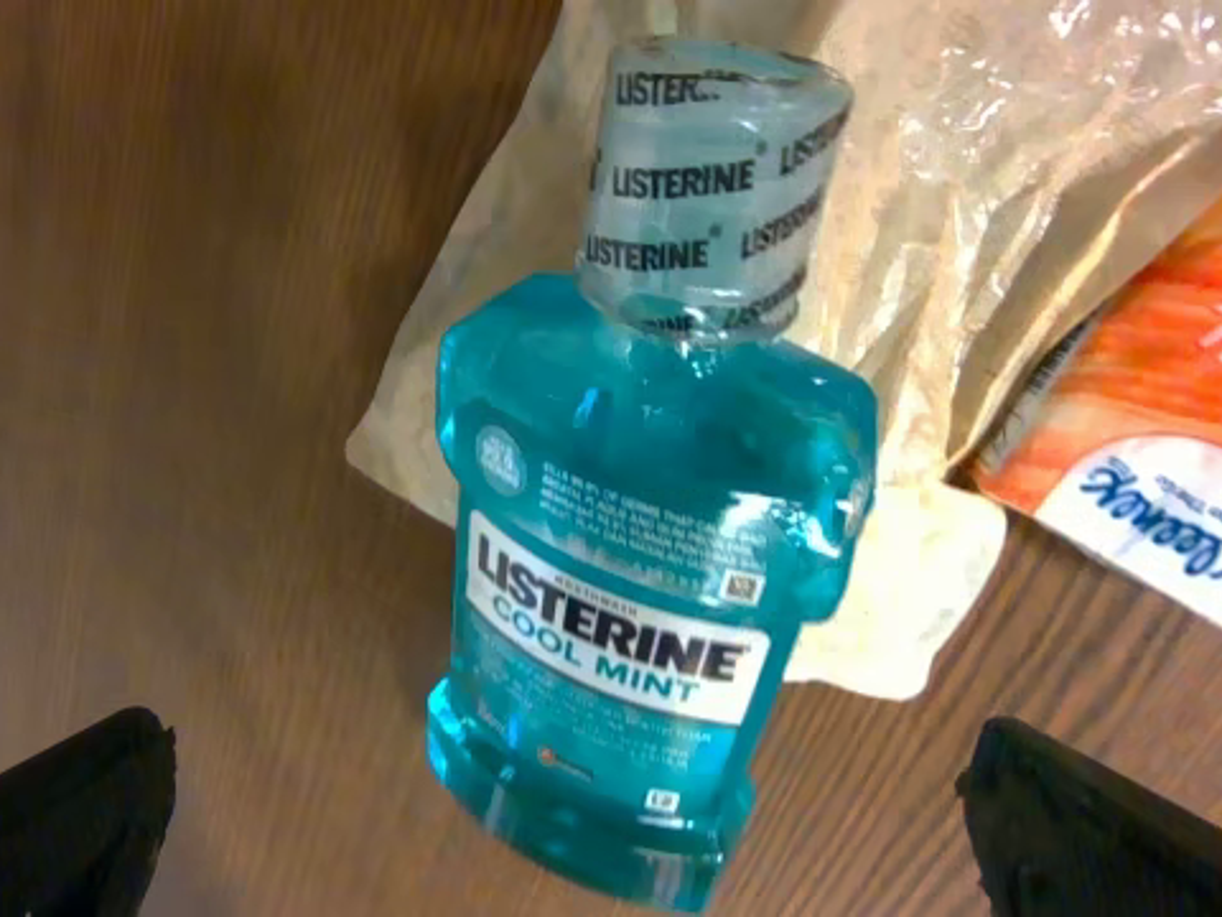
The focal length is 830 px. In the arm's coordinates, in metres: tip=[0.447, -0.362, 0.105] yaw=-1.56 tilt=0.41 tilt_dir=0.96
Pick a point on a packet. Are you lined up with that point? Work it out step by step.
Packet: pixel (1187, 447)
Spot straight below the gripper: (720, 524)
Gap right in the picture ≈ 0.081 m
Gap up in the picture ≈ 0.028 m
Picture right, in the arm's axes = (cos(yaw), sin(yaw)) = (cos(-1.56), sin(-1.56)) = (0.011, -1.000)
Picture up, in the arm's axes = (-sin(yaw), cos(yaw)) = (1.000, 0.011)
Move = gap right * picture right + gap up * picture up = 0.081 * (0.011, -1.000) + 0.028 * (1.000, 0.011) = (0.029, -0.081) m
Target = tip + move = (0.447, -0.362) + (0.029, -0.081) = (0.476, -0.443) m
Length of the move = sqrt(0.029^2 + (-0.081)^2) = 0.086 m
Lined up (within 0.02 m)? 0.086 >= 0.02, so no
